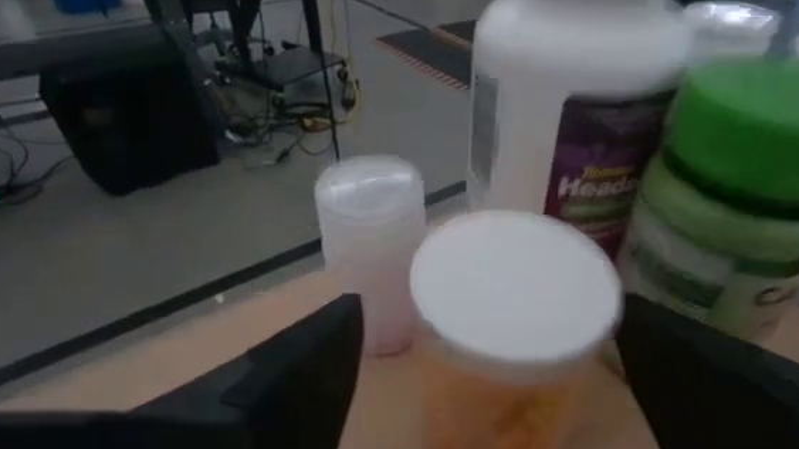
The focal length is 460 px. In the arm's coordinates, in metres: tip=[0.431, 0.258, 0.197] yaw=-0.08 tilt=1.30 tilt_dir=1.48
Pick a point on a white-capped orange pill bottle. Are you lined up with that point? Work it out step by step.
White-capped orange pill bottle: at (514, 348)
Where the gripper would land if lowered straight down: (490, 316)
Error right in the image ≈ 0.002 m
Error up in the image ≈ -0.020 m
Image right, in the arm's axes = (cos(yaw), sin(yaw)) = (cos(-0.08), sin(-0.08)) = (0.997, -0.080)
Image up, in the arm's axes = (-sin(yaw), cos(yaw)) = (0.080, 0.997)
Move = error right × image right + error up × image up = 0.002 × (0.997, -0.080) + (-0.020) × (0.080, 0.997) = (0.000, -0.020) m
Target = tip + move = (0.431, 0.258) + (0.000, -0.020) = (0.431, 0.238) m
Length of the move = √(0.000² + (-0.020)²) = 0.02000 m
Lined up (within 0.02 m)? 0.02000 ≥ 0.02, so no
